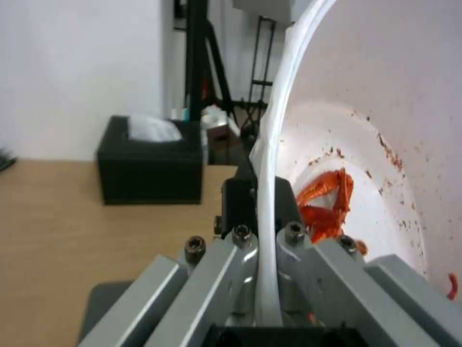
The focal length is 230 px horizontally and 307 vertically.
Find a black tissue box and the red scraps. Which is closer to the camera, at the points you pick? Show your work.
Black tissue box: pixel (149, 164), depth ~ 44.7 cm
Red scraps: pixel (326, 218), depth ~ 20.1 cm
Compare the depths: 20.1 < 44.7
Closer: red scraps
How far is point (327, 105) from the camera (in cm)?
20.7
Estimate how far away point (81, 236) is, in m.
0.421
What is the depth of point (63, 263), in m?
0.381
